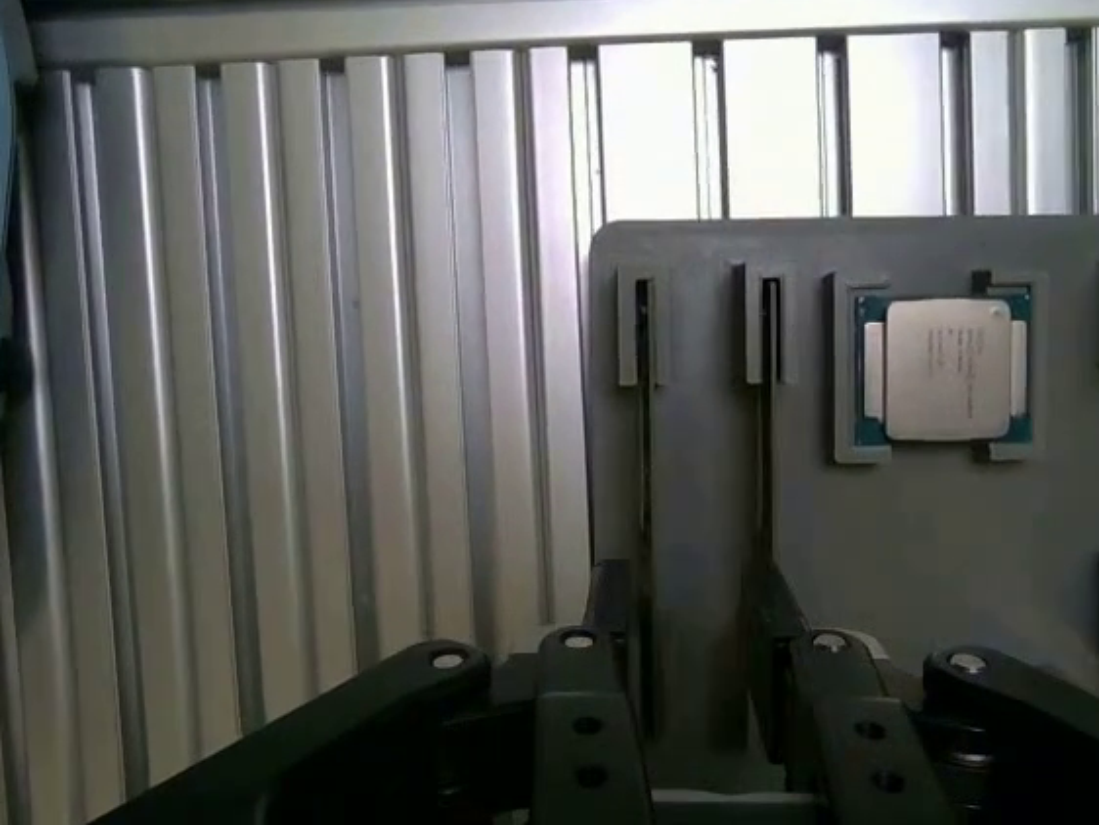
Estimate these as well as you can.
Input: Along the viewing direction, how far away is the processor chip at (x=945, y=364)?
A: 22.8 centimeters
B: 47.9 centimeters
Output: A: 22.8 centimeters
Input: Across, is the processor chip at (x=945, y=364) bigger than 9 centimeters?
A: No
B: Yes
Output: A: No
